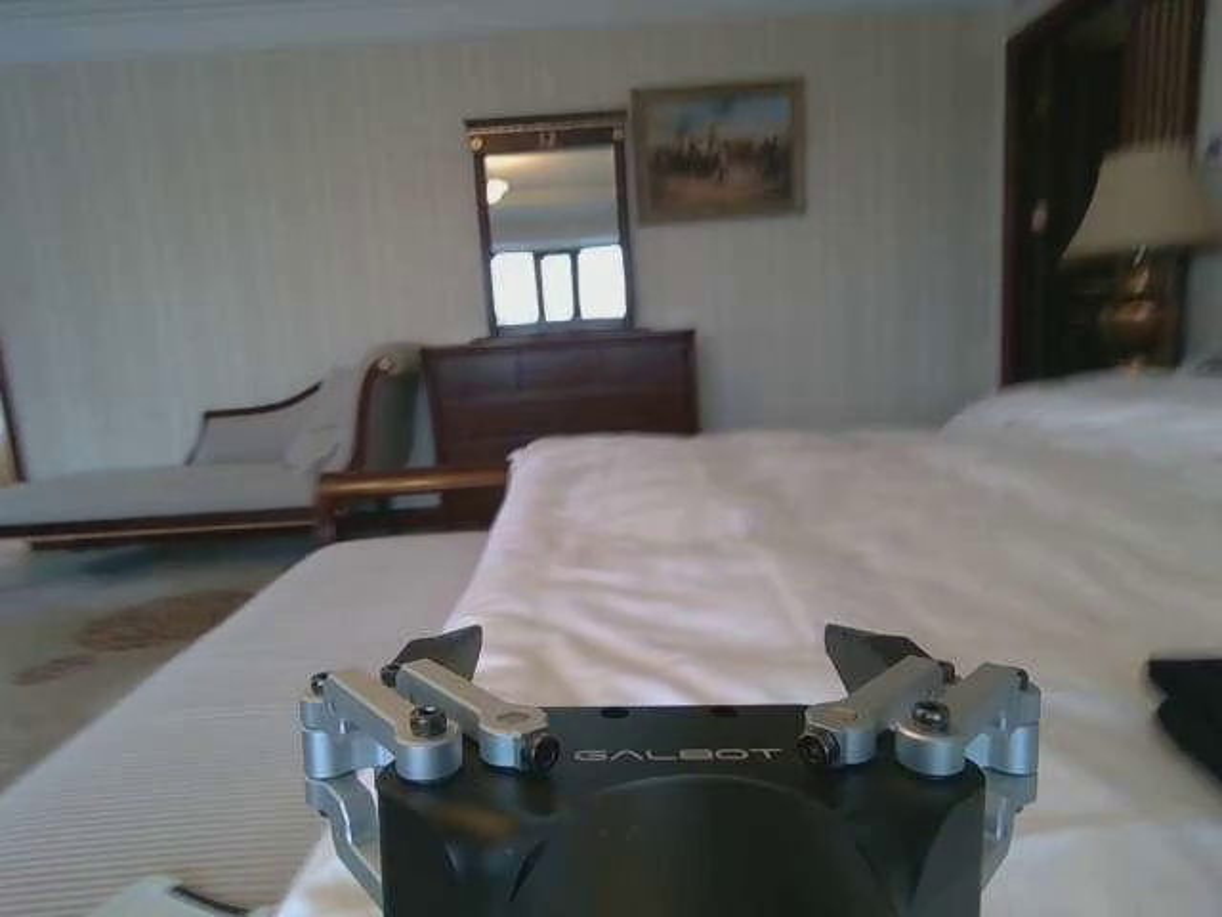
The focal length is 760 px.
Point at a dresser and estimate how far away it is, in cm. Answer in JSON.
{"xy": [503, 392], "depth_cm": 317.7}
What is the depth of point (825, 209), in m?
3.570
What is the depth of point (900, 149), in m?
3.539
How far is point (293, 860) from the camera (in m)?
0.625
